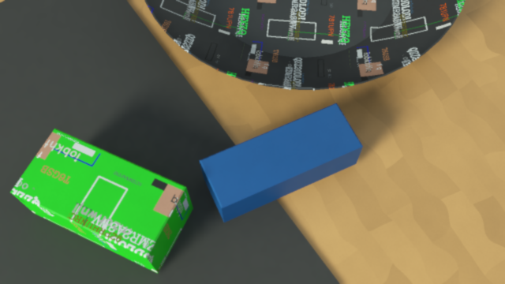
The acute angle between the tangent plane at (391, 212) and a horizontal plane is 0°.
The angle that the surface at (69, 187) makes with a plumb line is 90°.
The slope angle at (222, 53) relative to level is 34°.
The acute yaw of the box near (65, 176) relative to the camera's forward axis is 63°.
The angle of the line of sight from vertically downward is 26°.
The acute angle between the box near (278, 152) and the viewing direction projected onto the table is 67°.
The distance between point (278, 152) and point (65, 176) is 11 centimetres.
